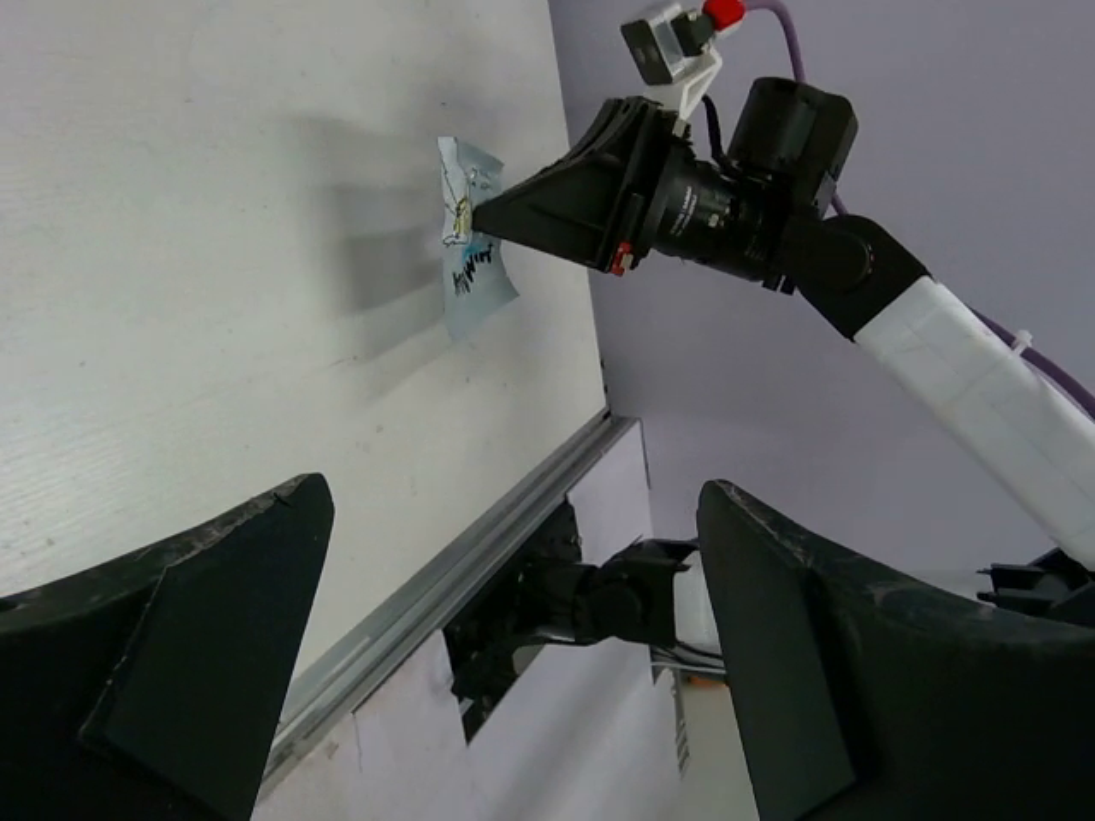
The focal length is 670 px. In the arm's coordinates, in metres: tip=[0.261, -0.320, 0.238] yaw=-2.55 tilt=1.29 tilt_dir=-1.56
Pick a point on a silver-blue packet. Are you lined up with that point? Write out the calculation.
Silver-blue packet: at (473, 272)
Going straight down, the gripper lands at: (16, 474)
Error right in the image ≈ 0.206 m
Error up in the image ≈ 0.116 m
Image right, in the arm's axes = (cos(yaw), sin(yaw)) = (cos(-2.55), sin(-2.55)) = (-0.830, -0.558)
Image up, in the arm's axes = (-sin(yaw), cos(yaw)) = (0.558, -0.830)
Move = error right × image right + error up × image up = 0.206 × (-0.830, -0.558) + 0.116 × (0.558, -0.830) = (-0.106, -0.211) m
New position = tip + move = (0.261, -0.320) + (-0.106, -0.211) = (0.155, -0.531) m
Distance to move = √((-0.106)² + (-0.211)²) = 0.236 m
Lined up (within 0.02 m)? 0.236 ≥ 0.02, so no
